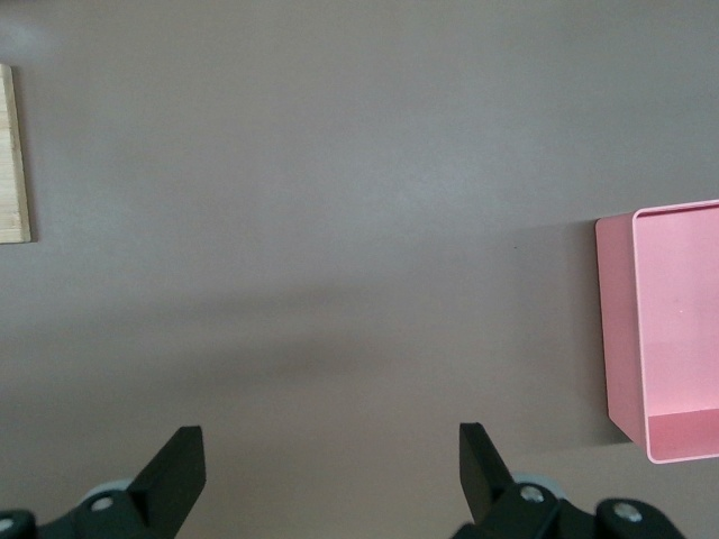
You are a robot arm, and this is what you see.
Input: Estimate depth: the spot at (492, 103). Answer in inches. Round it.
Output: ~24 in
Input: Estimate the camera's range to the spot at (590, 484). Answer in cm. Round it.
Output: ~65 cm
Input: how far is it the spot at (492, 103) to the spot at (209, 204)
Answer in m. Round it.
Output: ~0.42 m
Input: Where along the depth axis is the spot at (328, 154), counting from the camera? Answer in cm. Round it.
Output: ~61 cm
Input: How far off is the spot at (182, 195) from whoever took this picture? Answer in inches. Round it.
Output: ~24 in
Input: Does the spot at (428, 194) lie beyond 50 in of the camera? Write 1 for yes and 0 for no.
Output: 0
